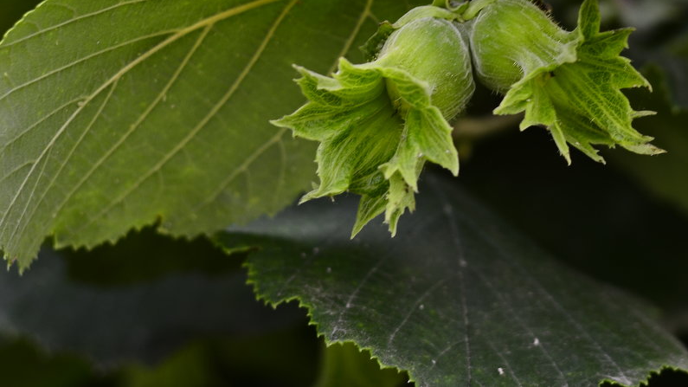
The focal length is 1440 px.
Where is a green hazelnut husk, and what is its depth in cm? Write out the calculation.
Location: (386, 116)
Opposite edges: (332, 195), (451, 22)
Span in the image = sqrt((451 - 332)**2 + (195 - 22)**2) = 210 px
Physical span ~ 3.2 cm
Depth = focal length * physical span / span in the image = 1440 * 3.2 / 210 = 21.9 cm
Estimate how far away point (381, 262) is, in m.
0.267
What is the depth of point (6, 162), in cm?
23.8
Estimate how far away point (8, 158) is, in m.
0.239
